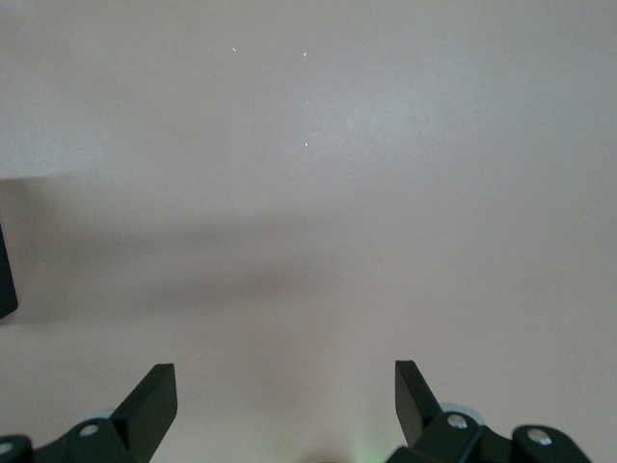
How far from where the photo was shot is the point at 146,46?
573mm

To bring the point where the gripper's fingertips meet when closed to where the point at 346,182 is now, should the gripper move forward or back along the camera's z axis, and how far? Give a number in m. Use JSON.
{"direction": "forward", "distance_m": 0.441}

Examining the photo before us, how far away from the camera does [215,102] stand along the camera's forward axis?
58.6cm

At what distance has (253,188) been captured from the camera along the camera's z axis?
610mm

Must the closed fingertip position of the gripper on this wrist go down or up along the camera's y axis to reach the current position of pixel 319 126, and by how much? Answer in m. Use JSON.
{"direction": "up", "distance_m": 0.227}

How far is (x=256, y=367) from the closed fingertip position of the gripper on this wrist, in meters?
0.544

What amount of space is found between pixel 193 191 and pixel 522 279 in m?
0.570

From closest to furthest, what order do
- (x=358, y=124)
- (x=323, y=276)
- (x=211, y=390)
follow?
1. (x=358, y=124)
2. (x=323, y=276)
3. (x=211, y=390)

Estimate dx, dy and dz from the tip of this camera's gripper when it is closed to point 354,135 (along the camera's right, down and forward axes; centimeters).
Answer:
(7.9, -21.4, 42.6)

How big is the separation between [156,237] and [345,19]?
0.460m

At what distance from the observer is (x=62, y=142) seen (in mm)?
603

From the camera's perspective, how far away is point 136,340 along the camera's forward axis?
0.666 m

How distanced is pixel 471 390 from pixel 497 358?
7.5 centimetres

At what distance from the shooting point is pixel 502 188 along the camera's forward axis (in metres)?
0.600

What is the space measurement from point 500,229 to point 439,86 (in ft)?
0.824

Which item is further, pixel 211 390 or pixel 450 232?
pixel 211 390

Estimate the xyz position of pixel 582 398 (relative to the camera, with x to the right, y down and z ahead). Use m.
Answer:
(0.489, 0.298, 0.665)

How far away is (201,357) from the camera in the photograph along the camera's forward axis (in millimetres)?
669

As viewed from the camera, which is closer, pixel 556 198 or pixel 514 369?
pixel 556 198

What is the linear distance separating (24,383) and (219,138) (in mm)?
585

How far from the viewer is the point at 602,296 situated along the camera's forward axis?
62.8cm

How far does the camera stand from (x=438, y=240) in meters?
0.618

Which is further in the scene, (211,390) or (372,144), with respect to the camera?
(211,390)

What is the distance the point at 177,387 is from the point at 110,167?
40.6 centimetres

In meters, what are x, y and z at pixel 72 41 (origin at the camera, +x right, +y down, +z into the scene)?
(-0.370, -0.297, 0.574)

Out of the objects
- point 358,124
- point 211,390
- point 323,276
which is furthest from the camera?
point 211,390

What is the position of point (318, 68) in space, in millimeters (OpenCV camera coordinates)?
(12, -254, 573)
